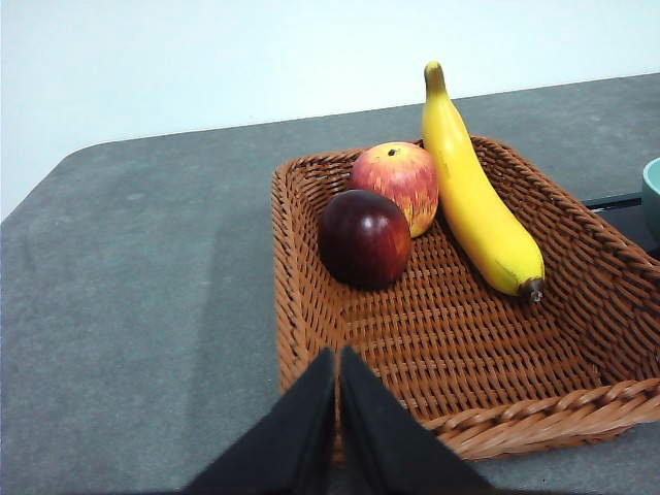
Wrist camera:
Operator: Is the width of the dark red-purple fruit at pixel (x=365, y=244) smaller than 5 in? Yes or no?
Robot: Yes.
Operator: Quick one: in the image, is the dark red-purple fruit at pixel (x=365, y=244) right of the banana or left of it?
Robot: left
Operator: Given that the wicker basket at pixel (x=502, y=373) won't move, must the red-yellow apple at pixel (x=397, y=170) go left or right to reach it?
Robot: right
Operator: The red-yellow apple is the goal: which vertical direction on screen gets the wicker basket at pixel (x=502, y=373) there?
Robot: up
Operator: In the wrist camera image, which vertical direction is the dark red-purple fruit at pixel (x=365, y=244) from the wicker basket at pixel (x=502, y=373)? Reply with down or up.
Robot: up
